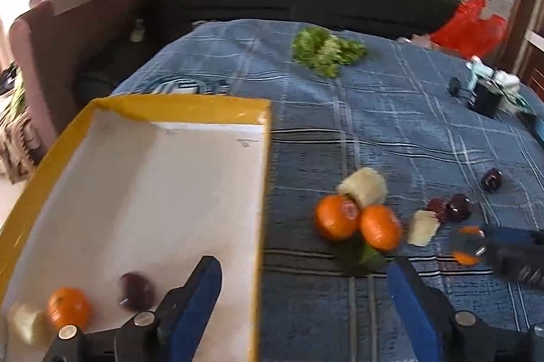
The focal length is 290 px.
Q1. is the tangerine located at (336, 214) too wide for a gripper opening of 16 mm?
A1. Yes

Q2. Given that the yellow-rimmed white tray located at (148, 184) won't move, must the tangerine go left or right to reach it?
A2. left

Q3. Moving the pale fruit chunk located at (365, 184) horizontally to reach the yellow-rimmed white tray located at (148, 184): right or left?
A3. left

